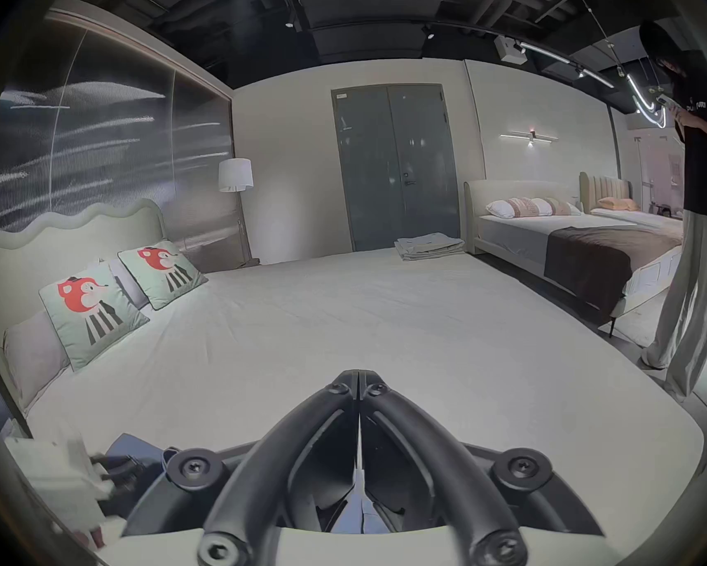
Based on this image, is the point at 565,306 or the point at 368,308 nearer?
the point at 368,308

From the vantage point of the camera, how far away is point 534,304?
0.485 m

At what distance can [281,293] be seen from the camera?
852mm

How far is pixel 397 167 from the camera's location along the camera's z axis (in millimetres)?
2606

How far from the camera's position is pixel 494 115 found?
2237 mm

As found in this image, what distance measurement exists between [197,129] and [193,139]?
158 millimetres

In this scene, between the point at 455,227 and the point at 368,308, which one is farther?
the point at 455,227

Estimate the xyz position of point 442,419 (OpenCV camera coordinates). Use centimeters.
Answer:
(11.9, 18.9, 27.1)

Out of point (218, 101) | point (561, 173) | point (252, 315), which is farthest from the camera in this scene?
point (561, 173)

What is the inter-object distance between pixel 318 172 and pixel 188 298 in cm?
224.7

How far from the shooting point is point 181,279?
1043 millimetres

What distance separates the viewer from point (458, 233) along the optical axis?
2844 mm

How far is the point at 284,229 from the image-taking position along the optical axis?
9.455ft

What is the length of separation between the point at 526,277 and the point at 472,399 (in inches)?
80.20

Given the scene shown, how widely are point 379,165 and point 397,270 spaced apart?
2178mm

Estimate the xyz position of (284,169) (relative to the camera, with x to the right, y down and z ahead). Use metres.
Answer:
(-0.888, -1.411, 2.640)

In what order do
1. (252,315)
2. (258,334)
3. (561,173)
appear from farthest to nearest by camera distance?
(561,173) > (252,315) > (258,334)

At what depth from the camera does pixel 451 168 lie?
2.569 meters

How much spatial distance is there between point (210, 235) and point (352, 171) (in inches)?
70.23

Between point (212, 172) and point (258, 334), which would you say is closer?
point (258, 334)

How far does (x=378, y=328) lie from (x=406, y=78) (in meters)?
3.237

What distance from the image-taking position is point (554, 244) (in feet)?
4.071

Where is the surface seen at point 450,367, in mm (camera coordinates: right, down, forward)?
(166, 148, 368)
